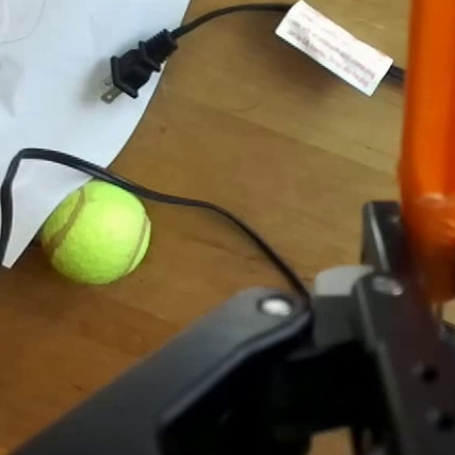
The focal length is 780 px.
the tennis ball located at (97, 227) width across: 0.061 m
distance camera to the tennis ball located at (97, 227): 0.449 m
